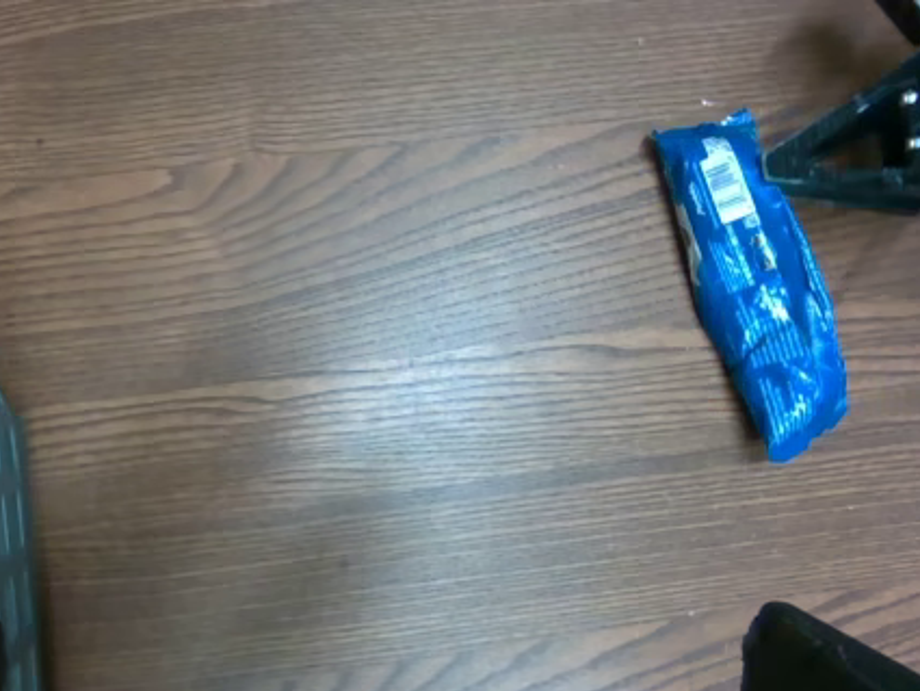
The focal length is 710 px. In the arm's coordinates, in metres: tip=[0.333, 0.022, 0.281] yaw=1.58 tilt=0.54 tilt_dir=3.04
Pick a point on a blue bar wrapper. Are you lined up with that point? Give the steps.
Blue bar wrapper: pixel (763, 300)
Spot straight below the gripper: (329, 496)
Error right in the image ≈ 0.231 m
Error up in the image ≈ 0.107 m
Image right, in the arm's axes = (cos(yaw), sin(yaw)) = (cos(1.58), sin(1.58)) = (-0.009, 1.000)
Image up, in the arm's axes = (-sin(yaw), cos(yaw)) = (-1.000, -0.009)
Move = error right × image right + error up × image up = 0.231 × (-0.009, 1.000) + 0.107 × (-1.000, -0.009) = (-0.109, 0.230) m
Target = tip + move = (0.333, 0.022) + (-0.109, 0.230) = (0.224, 0.252) m
Length of the move = √((-0.109)² + 0.230²) = 0.255 m
Lined up (within 0.02 m)? 0.255 ≥ 0.02, so no
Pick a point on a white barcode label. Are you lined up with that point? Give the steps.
White barcode label: pixel (734, 204)
Spot straight below the gripper: (329, 496)
Error right in the image ≈ 0.218 m
Error up in the image ≈ 0.160 m
Image right, in the arm's axes = (cos(yaw), sin(yaw)) = (cos(1.58), sin(1.58)) = (-0.009, 1.000)
Image up, in the arm's axes = (-sin(yaw), cos(yaw)) = (-1.000, -0.009)
Move = error right × image right + error up × image up = 0.218 × (-0.009, 1.000) + 0.160 × (-1.000, -0.009) = (-0.162, 0.217) m
Target = tip + move = (0.333, 0.022) + (-0.162, 0.217) = (0.171, 0.239) m
Length of the move = √((-0.162)² + 0.217²) = 0.271 m
Lined up (within 0.02 m)? 0.271 ≥ 0.02, so no
